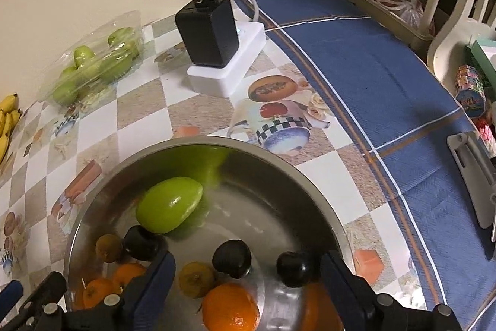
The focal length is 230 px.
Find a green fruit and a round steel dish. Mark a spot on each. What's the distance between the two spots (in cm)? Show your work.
Green fruit: at (171, 200), depth ~ 15.8 cm
Round steel dish: at (258, 200), depth ~ 17.6 cm
Offset in the image plane ~ 6.3 cm
Depth offset = 17.6 - 15.8 = 1.8 cm
Total distance = sqrt(offset in the image plane**2 + depth offset**2) = sqrt(6.3**2 + 1.8**2) = 6.6 cm
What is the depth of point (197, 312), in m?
0.16
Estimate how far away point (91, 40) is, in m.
0.26
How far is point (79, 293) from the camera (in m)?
0.15
